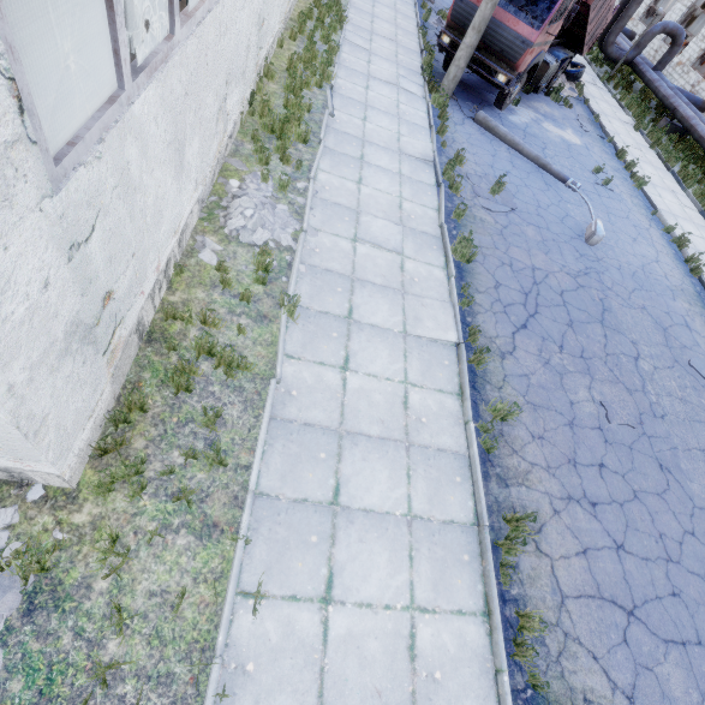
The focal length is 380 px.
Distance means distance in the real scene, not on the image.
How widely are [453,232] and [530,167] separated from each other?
5.79m

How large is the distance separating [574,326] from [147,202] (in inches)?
328

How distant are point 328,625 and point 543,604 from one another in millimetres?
2842

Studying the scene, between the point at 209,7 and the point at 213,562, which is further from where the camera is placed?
the point at 209,7

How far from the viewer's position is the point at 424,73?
13481 millimetres

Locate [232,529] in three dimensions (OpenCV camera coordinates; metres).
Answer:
(-1.33, 1.95, 4.19)

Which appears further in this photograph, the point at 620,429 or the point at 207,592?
the point at 620,429

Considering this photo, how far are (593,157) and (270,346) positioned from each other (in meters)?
15.8

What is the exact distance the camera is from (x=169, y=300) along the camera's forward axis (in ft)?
18.1

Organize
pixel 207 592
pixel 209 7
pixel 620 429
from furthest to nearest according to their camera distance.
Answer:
1. pixel 620 429
2. pixel 209 7
3. pixel 207 592

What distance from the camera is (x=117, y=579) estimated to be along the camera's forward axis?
3.64 m

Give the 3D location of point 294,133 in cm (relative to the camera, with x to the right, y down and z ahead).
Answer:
(-130, -492, 872)

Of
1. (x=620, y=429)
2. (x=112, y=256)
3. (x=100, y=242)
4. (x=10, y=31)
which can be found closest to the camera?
(x=10, y=31)

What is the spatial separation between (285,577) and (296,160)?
312 inches

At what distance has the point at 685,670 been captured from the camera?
501cm

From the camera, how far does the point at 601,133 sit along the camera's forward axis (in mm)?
16806

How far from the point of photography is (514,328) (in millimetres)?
7723

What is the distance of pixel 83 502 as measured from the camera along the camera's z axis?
12.7 feet

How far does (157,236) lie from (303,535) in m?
3.98

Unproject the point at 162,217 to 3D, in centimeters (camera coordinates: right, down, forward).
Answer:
(-233, -165, 473)

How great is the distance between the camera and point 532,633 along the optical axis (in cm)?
439

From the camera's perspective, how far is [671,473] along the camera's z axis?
693 centimetres

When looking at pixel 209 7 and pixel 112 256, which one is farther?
pixel 209 7
